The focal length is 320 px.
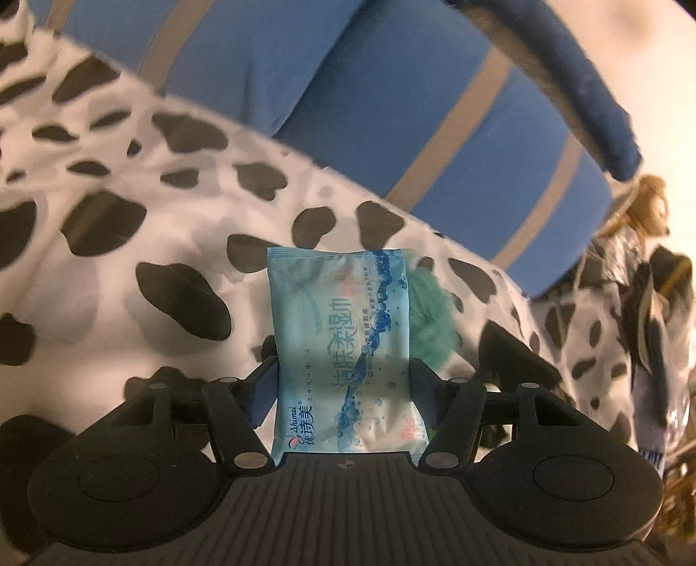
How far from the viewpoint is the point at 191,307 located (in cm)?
21.8

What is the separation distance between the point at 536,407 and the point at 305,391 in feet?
0.298

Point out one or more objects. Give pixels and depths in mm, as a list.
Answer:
- wipes pack (341, 348): 127 mm

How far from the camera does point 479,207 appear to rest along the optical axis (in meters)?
0.456

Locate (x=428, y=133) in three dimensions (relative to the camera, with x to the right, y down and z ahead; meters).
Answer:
(0.112, -0.211, 0.389)

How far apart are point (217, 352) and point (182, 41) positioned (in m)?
0.366

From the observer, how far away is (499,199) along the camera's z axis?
448mm

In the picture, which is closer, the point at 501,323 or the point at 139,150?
the point at 139,150

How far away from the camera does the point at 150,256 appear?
0.671 feet

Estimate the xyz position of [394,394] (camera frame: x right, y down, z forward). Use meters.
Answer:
(0.021, 0.044, 0.132)

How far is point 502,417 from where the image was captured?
0.084 m

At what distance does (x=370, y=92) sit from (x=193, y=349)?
36.2 centimetres

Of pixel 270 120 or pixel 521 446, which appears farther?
pixel 270 120

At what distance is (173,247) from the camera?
223 mm

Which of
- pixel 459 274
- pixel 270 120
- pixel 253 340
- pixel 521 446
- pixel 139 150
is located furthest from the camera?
pixel 459 274

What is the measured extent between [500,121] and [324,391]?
447 millimetres

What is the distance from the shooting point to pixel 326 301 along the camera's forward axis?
12.7 centimetres

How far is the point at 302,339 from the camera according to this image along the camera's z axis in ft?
0.416
